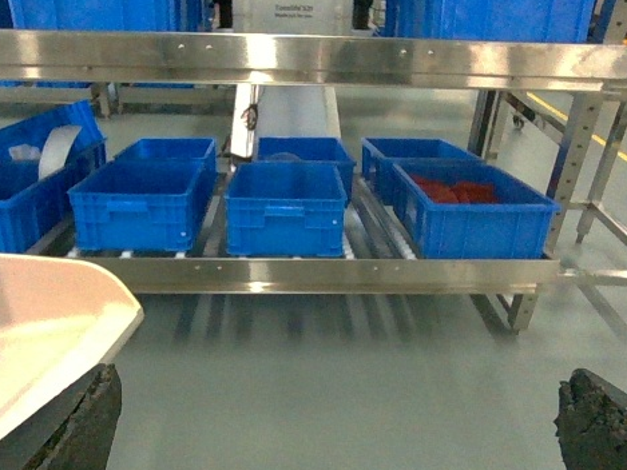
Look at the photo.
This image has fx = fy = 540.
**Question:** Please determine how far apart the surface at (247, 219) and the tray at (26, 321) are. Use centimeters.
**Answer:** 107.6 cm

**Question:** Quick sanity check: the tray at (26, 321) more than 60 cm out from the camera? Write 1 for yes and 0 for no.
**Answer:** 0

**Question:** 84 cm — is the surface at (546, 75) closer than that to the camera? Write 1 for yes and 0 for no.
**Answer:** 0

**Question:** How far does the surface at (604, 2) lie from the point of view of this shot in centimeters?
**Answer:** 128.9 cm

